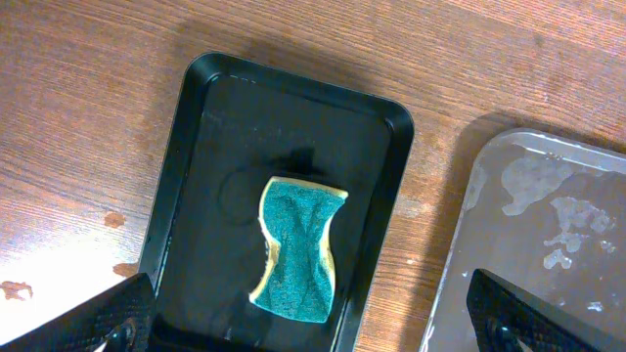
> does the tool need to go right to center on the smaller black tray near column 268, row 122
No
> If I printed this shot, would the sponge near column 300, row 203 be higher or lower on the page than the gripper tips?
Higher
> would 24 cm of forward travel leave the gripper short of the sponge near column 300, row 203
No
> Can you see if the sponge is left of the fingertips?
Yes
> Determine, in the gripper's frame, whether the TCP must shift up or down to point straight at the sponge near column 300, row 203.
Down
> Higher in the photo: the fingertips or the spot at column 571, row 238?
The spot at column 571, row 238
